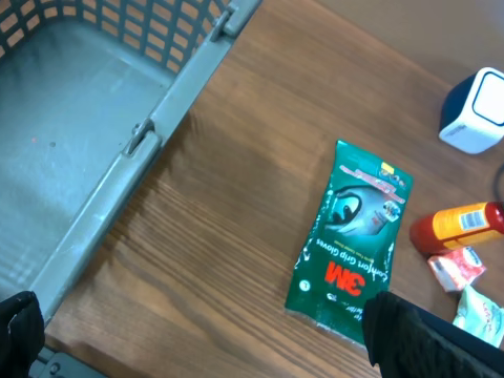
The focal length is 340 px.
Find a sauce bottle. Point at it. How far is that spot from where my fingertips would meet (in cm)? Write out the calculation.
Where the fingertips would meet: at (204, 310), depth: about 9.5 cm
Sauce bottle: at (450, 230), depth: about 45.8 cm
Forward = object depth - fingertip depth = 45.8 - 9.5 = 36.3 cm
Right of the fingertips: about 33.1 cm
Down from the fingertips: about 2.1 cm
Total distance = sqrt(forward^2 + right^2 + down^2) = sqrt(36.3^2 + 33.1^2 + 2.1^2) = 49.2 cm
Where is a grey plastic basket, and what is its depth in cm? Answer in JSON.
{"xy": [35, 92], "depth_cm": 45.0}
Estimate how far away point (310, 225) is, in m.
0.498
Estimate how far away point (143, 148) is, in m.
0.171
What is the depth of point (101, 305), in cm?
39.8
